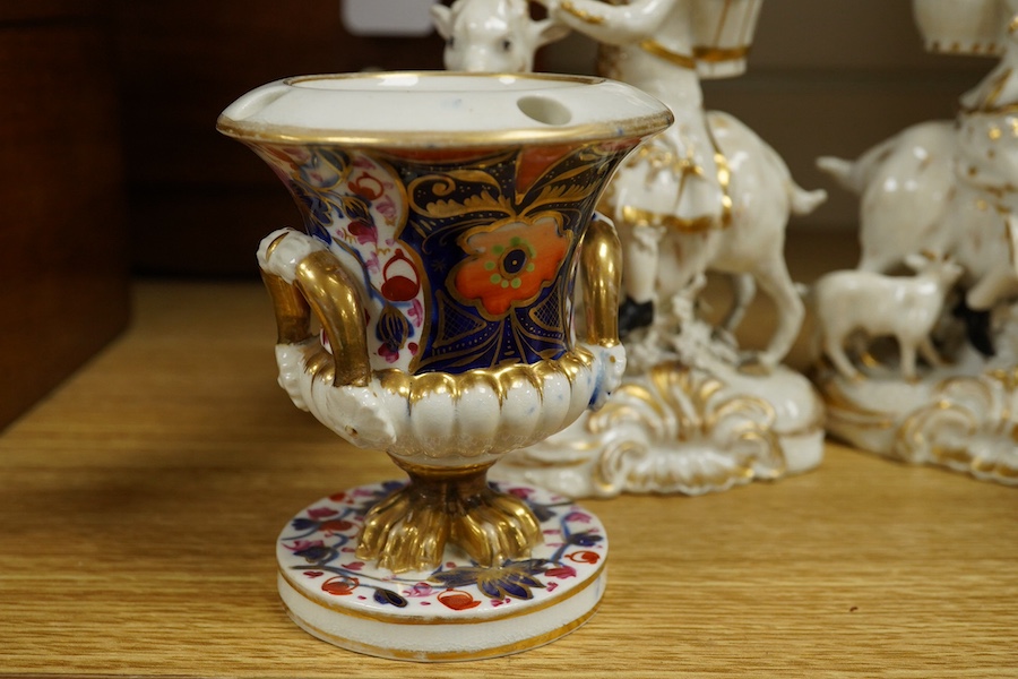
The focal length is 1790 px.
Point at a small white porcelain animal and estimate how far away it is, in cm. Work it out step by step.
Pixel: (882, 310)
Endpoints: (817, 326), (960, 275)
Apparent span = √((960 - 817)² + (326 - 275)²) = 152 px
True span ≈ 4.3 cm
Depth = focal length × true span / apparent span = 1790 × 4.3 / 152 = 50.6 cm
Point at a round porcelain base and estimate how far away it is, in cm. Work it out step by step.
Pixel: (443, 591)
Endpoints: (278, 582), (604, 584)
Apparent span = √((604 - 278)² + (584 - 582)²) = 326 px
True span ≈ 7.3 cm
Depth = focal length × true span / apparent span = 1790 × 7.3 / 326 = 40.1 cm
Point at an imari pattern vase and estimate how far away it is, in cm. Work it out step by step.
Pixel: (440, 326)
Endpoints: (436, 656), (449, 77)
Apparent span = √((449 - 436)² + (656 - 77)²) = 579 px
True span ≈ 12.5 cm
Depth = focal length × true span / apparent span = 1790 × 12.5 / 579 = 38.6 cm
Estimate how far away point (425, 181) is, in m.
0.369
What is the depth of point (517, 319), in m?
0.392
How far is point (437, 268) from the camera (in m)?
0.384
